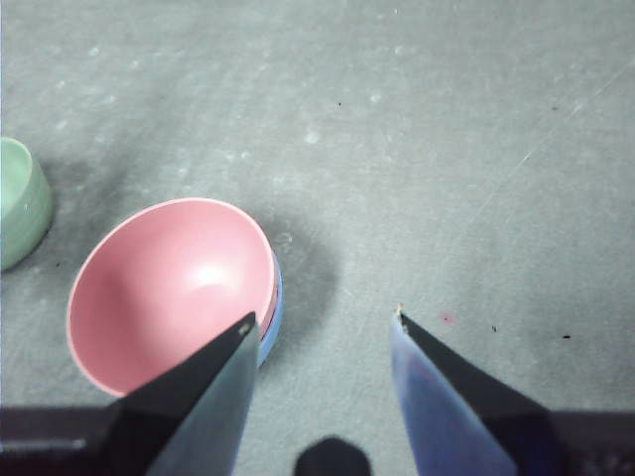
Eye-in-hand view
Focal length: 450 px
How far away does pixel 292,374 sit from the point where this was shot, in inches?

About 14.1 in.

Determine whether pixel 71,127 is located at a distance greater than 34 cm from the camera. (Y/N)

Y.

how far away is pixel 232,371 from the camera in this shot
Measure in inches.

About 4.0 in.

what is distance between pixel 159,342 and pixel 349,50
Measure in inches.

About 15.8 in.

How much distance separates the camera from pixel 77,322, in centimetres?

About 31.2 cm.

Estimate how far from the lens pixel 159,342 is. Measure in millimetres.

About 368 mm.

